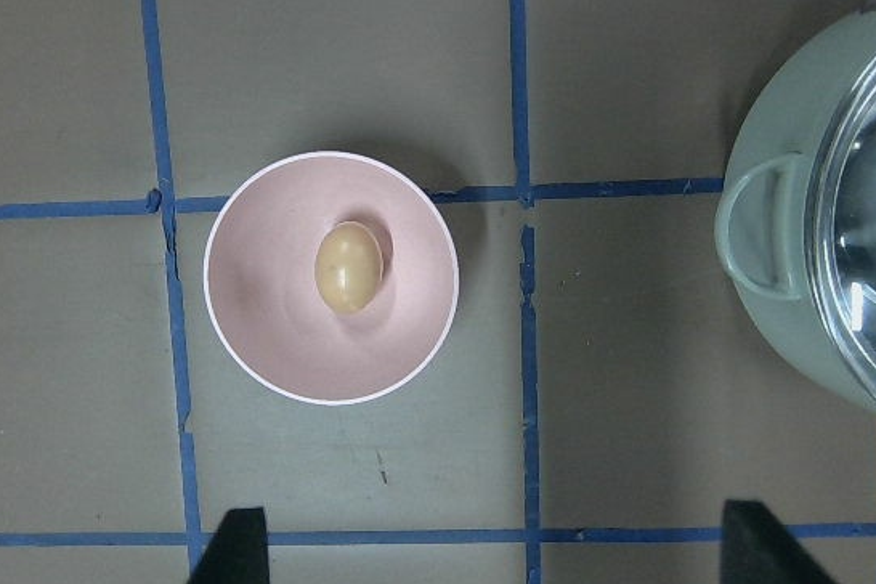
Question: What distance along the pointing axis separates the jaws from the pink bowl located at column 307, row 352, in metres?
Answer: 0.313 metres

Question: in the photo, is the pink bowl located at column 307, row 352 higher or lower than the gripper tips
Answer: higher

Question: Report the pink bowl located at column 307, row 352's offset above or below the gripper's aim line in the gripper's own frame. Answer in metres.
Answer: down: 0.036 metres

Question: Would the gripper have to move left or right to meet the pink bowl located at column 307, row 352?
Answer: left

